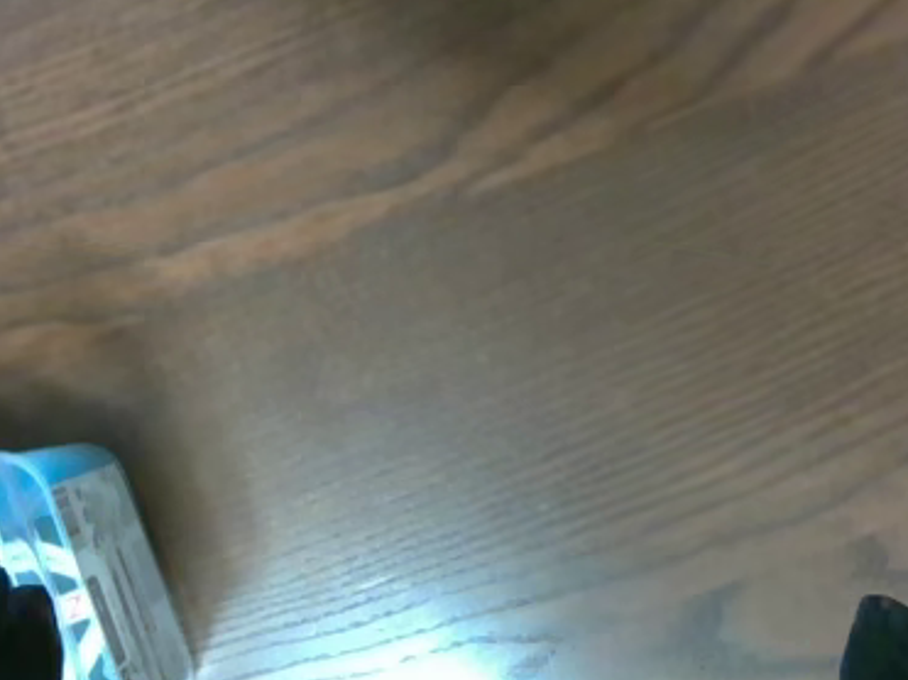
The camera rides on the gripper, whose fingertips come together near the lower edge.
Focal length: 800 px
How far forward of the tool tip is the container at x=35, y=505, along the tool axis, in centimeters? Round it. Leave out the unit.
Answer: 14
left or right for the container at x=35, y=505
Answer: left
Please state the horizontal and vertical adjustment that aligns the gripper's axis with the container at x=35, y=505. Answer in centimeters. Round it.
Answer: left by 13, down by 7
